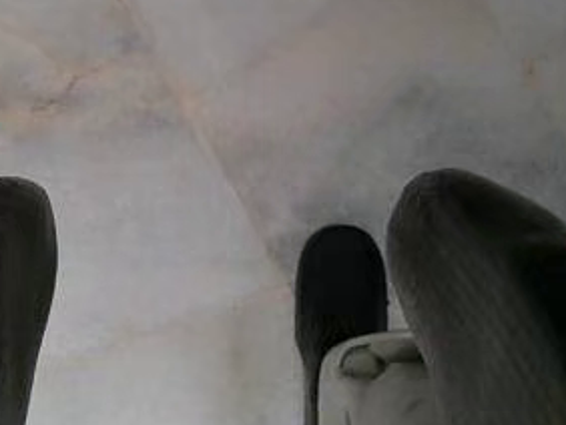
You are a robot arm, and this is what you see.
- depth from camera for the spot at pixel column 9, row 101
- 670 mm, roughly.
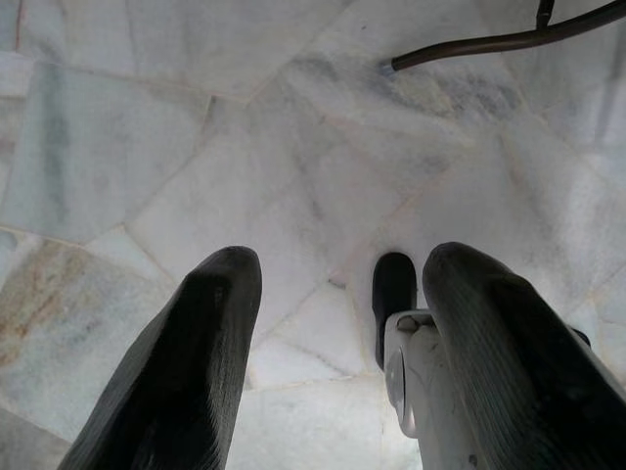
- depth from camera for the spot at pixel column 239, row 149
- 704 mm, roughly.
